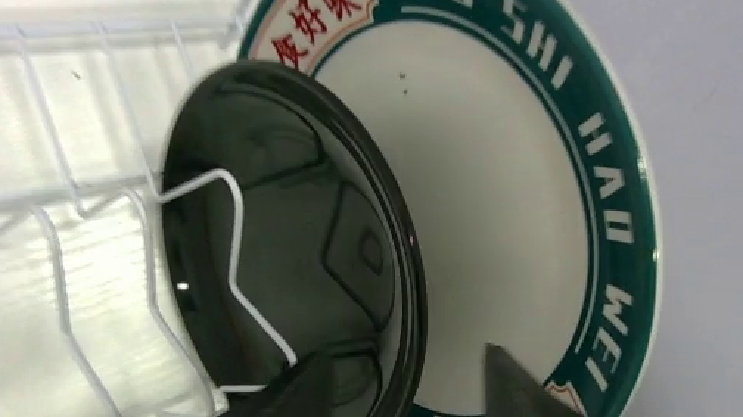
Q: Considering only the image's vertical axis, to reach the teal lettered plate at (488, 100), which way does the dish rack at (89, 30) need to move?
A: Down.
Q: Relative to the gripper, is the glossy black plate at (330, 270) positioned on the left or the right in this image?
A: Left.
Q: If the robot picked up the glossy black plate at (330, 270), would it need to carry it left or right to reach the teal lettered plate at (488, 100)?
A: Right.
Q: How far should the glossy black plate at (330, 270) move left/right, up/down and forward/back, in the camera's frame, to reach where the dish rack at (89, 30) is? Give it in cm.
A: Left by 11.9 centimetres / up by 10.9 centimetres / forward by 6.1 centimetres.
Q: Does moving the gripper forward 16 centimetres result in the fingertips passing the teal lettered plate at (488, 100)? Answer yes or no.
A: Yes.
